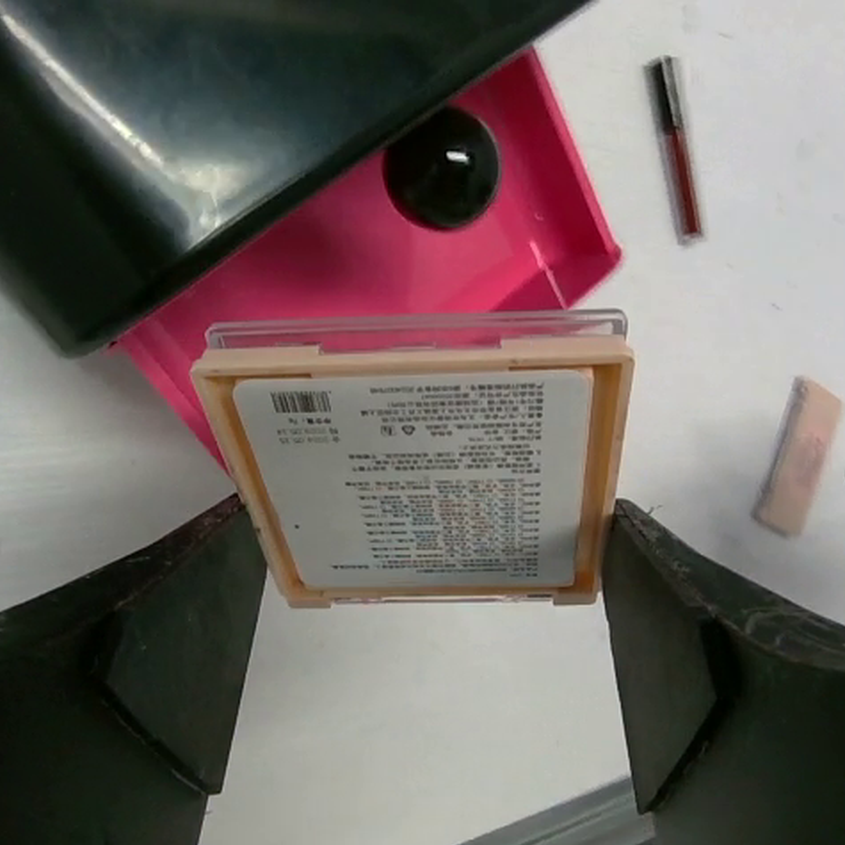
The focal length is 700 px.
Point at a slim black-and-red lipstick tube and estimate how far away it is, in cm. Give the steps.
Pixel: (664, 70)
Opposite edges: (662, 59), (691, 237)
Size in the image = √((691 - 662)² + (237 - 59)²) = 180 px
Physical size ≈ 10.1 cm
Depth = focal length × physical size / size in the image = 700 × 10.1 / 180 = 39.3 cm
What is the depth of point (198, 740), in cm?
10.7
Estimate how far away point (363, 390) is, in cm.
11.1
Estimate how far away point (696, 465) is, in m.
0.449
